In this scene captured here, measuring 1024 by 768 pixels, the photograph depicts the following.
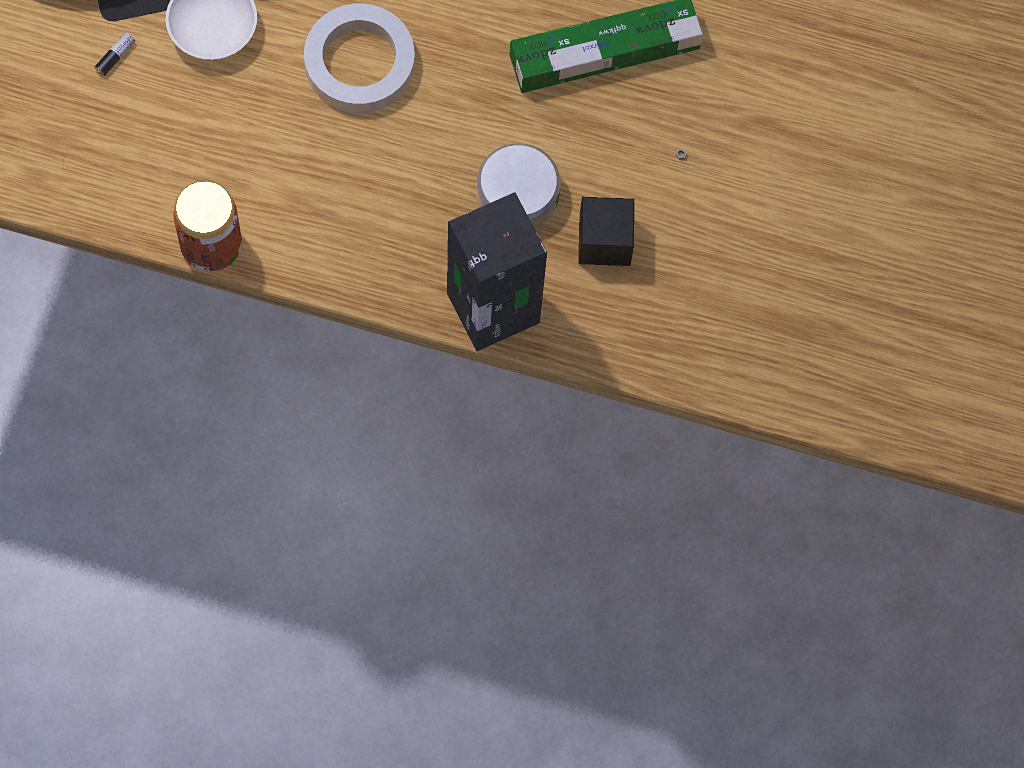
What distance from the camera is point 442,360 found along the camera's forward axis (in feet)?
11.492

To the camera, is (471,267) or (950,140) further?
(950,140)

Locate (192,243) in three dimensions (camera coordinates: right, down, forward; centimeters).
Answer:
(-31.6, -13.9, 280.9)

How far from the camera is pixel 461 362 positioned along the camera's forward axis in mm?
3503

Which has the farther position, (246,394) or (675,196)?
(246,394)

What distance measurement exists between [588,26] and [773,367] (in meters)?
0.406

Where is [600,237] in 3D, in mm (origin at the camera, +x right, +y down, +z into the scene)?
(89, -147, 2847)

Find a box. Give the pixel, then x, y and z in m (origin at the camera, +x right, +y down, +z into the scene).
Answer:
(605, 44), at (0.096, -0.350, 2.935)

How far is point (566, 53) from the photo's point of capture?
293.0cm

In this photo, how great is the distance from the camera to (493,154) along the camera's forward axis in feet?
9.490

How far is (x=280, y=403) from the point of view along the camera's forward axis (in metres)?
3.479

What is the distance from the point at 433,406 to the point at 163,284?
37.1 centimetres

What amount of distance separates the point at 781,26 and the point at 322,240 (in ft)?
1.760

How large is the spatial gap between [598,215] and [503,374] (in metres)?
0.671

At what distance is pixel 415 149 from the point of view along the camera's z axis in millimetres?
2930

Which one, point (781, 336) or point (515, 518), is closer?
point (781, 336)

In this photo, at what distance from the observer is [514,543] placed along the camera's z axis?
3.429 meters

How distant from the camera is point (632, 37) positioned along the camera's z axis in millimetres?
2938
